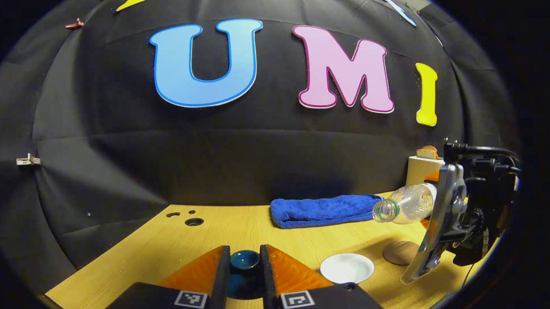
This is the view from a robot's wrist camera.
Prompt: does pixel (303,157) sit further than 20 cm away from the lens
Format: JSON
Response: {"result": true}

